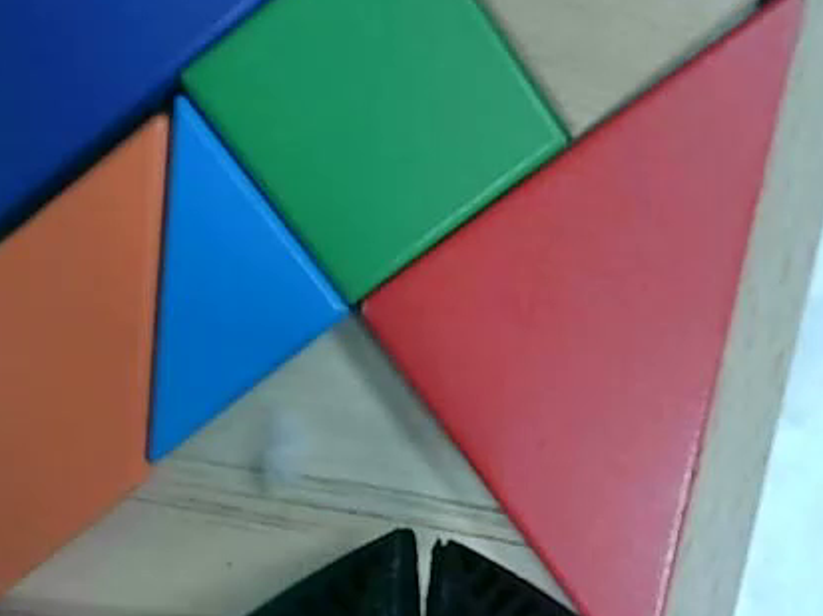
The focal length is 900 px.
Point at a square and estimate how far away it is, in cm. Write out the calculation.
Pixel: (375, 108)
Endpoints: (263, 188), (489, 18)
Span in pixels = sqrt((489 - 263)^2 + (188 - 18)^2) = 283 px
Actual span ≈ 3.8 cm
Depth = focal length * actual span / span in pixels = 900 * 3.8 / 283 = 12.1 cm
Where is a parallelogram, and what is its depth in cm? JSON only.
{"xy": [56, 349], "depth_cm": 12.9}
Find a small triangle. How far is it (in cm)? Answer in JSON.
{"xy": [230, 290], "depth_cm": 12.8}
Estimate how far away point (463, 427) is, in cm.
13.5
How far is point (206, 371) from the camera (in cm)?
13.0
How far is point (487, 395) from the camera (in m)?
0.134
